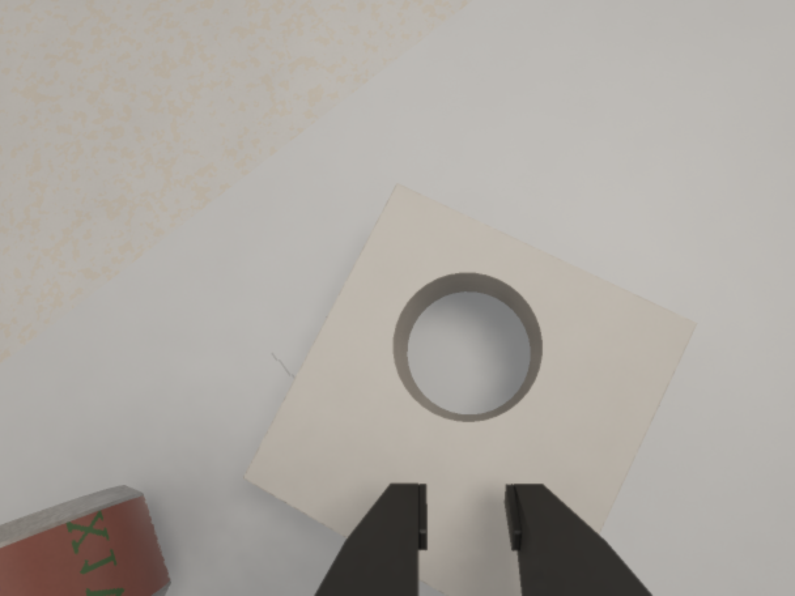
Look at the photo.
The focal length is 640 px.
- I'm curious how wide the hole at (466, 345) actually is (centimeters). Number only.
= 4.0
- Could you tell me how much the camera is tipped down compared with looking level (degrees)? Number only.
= 80
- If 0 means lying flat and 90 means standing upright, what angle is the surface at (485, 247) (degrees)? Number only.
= 0
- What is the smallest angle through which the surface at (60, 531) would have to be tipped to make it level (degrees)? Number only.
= 61
